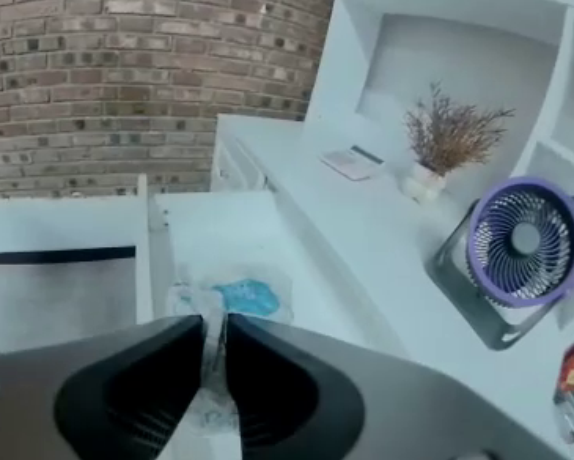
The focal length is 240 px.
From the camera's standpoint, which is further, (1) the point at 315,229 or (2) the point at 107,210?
(2) the point at 107,210

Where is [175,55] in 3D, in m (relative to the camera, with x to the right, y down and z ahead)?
(-0.349, -0.593, 0.617)

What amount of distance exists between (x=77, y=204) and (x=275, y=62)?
1028 millimetres

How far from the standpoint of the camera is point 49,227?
72.4cm

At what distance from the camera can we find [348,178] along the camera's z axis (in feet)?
1.84

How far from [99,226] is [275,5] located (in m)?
1.19

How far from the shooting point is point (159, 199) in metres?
0.39

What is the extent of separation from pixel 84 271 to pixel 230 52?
3.850 ft

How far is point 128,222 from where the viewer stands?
92.8cm

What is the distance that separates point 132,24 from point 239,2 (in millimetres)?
377

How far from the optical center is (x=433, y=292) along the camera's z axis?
34.2 cm

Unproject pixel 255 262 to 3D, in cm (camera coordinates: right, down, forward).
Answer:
(-5.7, 6.0, 44.3)

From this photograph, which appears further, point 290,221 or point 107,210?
point 107,210

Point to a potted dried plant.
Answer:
(445, 142)

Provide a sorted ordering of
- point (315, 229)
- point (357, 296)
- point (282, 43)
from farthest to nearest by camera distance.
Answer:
1. point (282, 43)
2. point (315, 229)
3. point (357, 296)

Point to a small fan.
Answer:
(522, 246)

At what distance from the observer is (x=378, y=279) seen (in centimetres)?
33.9

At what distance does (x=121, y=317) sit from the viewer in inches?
32.09

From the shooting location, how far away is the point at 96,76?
0.52m
